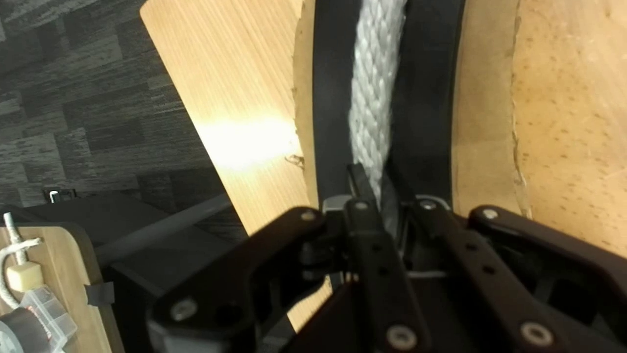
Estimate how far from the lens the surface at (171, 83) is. Roughly 144.1 cm.
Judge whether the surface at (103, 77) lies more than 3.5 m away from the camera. No.
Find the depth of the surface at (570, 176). Roughly 19.7 cm.
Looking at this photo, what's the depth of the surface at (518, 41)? Roughly 19.3 cm.
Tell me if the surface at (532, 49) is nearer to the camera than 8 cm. No.
